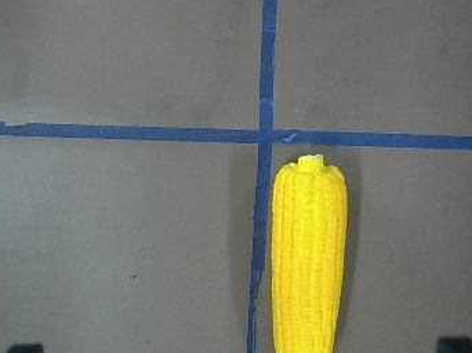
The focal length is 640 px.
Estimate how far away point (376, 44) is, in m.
0.452
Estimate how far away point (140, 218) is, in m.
0.471
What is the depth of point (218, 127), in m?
0.461
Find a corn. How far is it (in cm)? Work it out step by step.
Pixel: (311, 188)
Edge pixels: (272, 283), (341, 283)
Size in pixels = 341 − 272 = 69 px
Actual size ≈ 4.7 cm
Depth = focal length × actual size / size in pixels = 640 × 4.7 / 69 = 43.6 cm
